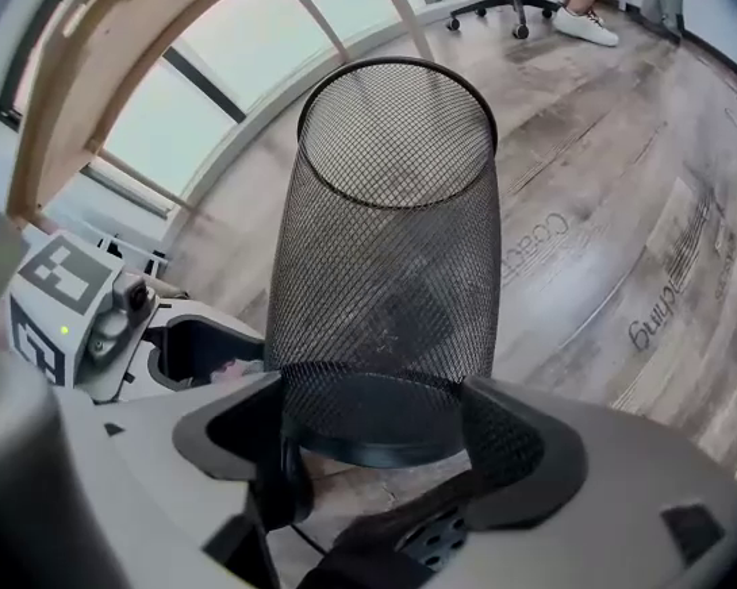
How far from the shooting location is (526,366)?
0.674 ft

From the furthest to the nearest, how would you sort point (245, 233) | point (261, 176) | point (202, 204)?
1. point (202, 204)
2. point (261, 176)
3. point (245, 233)

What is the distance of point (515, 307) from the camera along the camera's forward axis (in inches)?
8.92

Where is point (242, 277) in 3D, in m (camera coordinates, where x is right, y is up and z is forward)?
(-0.344, 0.043, 0.507)

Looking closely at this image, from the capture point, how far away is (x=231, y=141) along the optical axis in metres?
0.824

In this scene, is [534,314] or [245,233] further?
[245,233]

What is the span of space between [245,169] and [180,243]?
664mm

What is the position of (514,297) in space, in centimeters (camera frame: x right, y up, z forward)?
(18.6, -0.6, 22.9)

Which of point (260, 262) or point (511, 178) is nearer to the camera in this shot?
point (511, 178)

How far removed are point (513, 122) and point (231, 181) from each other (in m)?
1.099

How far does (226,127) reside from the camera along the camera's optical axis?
3.043ft

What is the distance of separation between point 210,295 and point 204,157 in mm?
1191

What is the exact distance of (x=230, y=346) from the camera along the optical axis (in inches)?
6.56

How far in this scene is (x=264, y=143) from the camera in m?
0.754

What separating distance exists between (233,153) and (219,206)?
16.13 inches

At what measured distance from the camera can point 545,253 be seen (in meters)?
0.220

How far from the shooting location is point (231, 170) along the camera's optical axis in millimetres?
851

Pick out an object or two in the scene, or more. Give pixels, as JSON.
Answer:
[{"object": "wastebasket", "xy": [387, 239]}]
